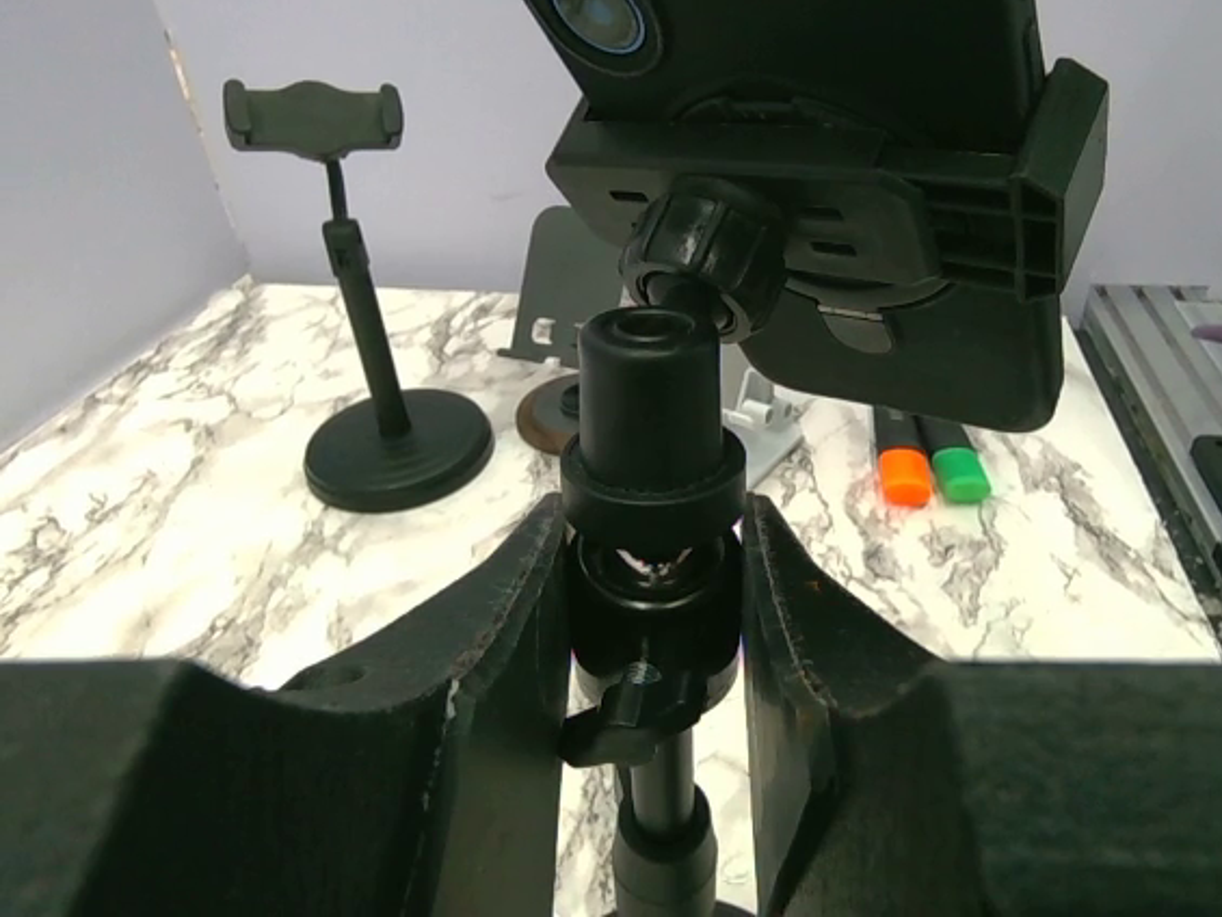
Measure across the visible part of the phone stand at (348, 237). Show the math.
True size ~ 22.9 cm
Endpoints: (313, 82), (411, 508)
Size in the image = sqrt((411 - 313)**2 + (508 - 82)**2) = 437 px
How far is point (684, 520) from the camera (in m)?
0.113
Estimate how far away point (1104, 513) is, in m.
0.472
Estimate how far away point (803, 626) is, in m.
0.088
